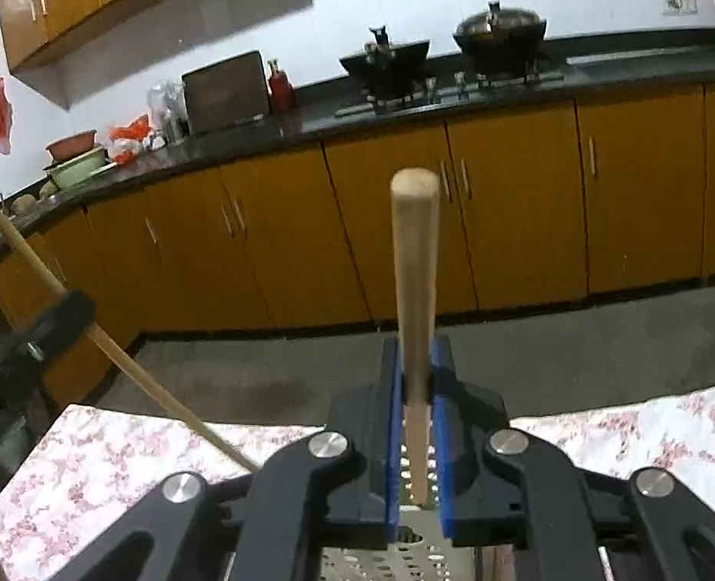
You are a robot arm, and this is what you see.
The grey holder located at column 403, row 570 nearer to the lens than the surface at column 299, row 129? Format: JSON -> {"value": true}
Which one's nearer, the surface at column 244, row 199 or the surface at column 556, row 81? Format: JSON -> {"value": "surface at column 556, row 81"}
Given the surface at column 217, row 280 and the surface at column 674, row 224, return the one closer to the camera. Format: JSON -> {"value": "surface at column 674, row 224"}
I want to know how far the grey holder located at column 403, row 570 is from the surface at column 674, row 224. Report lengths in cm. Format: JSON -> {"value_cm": 143}
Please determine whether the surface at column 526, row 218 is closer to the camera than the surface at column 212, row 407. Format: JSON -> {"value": true}
